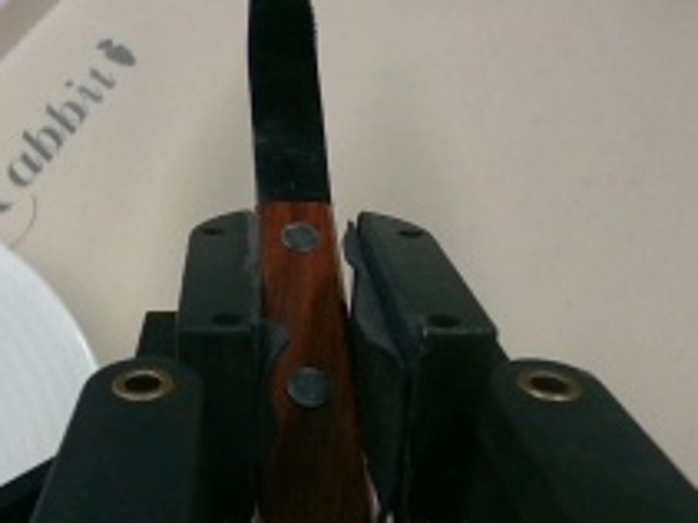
1. Of the point at column 282, row 518 and the point at column 114, row 137, which is a longer way from the camera?
point at column 114, row 137
2. So how far away from us is the point at column 47, row 521 in this picture, in cm?
5.4
3. Nearer to camera: the point at column 514, row 402, or the point at column 57, row 200?
point at column 514, row 402
